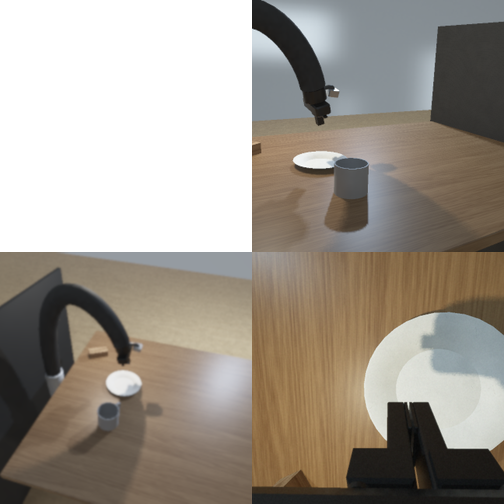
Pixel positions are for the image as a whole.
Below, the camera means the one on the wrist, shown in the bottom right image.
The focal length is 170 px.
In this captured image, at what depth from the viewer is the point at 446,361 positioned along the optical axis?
0.202 m

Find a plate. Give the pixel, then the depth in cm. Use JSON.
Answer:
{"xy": [449, 378], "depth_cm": 20.4}

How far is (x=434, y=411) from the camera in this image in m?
0.213

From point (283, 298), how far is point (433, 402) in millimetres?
245

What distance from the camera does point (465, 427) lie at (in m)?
0.205

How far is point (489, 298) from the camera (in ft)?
0.614

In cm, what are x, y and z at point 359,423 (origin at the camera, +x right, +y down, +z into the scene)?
(-2.5, 6.4, 24.4)

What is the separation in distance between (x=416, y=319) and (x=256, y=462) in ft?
1.128

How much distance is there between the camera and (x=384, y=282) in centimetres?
21.0

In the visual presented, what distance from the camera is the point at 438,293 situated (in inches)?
7.79

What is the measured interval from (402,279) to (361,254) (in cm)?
5.9

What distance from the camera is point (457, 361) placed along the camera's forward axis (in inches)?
7.86

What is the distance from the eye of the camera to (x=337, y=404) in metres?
0.248

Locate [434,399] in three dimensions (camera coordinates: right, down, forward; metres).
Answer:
(0.070, 0.027, 0.212)
